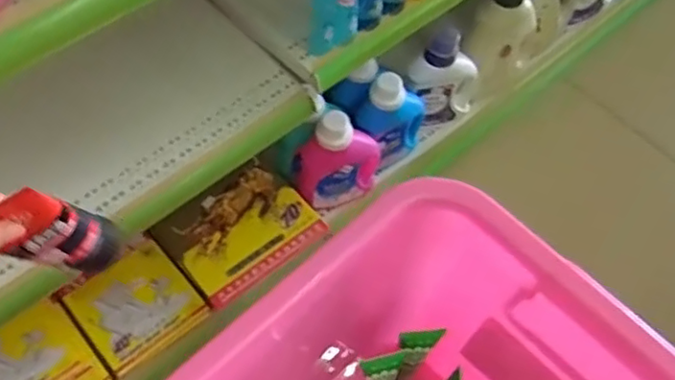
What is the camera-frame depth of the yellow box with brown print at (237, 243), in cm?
109.1
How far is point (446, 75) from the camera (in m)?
1.143
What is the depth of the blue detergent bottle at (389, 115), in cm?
112.1
